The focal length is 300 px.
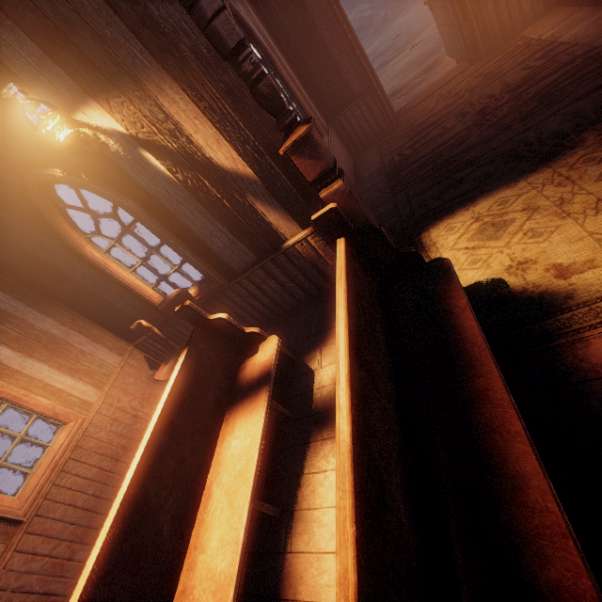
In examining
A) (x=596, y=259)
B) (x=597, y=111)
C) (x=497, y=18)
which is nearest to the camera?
(x=596, y=259)

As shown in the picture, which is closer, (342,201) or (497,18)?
(342,201)

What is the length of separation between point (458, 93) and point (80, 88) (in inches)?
213

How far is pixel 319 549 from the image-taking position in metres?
2.04

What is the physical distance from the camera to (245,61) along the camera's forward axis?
2.42 m

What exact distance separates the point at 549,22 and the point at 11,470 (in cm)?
2025

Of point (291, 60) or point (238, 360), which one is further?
point (291, 60)

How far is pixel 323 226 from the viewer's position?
2.19m

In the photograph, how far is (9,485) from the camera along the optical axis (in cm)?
985

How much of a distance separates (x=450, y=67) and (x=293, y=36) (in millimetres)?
6168

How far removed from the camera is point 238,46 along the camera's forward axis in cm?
237

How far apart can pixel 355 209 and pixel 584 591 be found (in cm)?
292

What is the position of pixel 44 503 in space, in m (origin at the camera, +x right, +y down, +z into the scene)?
(-3.03, 2.39, 3.55)

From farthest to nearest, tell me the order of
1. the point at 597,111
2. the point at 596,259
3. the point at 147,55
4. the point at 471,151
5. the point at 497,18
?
the point at 497,18
the point at 471,151
the point at 597,111
the point at 147,55
the point at 596,259

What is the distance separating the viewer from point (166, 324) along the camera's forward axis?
4.67 metres

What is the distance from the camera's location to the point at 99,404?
440cm

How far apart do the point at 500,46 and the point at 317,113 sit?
322 centimetres

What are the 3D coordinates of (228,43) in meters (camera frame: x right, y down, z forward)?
(-0.57, -2.00, 2.34)

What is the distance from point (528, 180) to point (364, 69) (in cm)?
412

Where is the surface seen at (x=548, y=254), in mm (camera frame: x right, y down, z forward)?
(1854, -348, 2252)

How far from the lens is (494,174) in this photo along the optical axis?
10.5 feet

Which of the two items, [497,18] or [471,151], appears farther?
[497,18]

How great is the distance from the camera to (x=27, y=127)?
9.36 ft
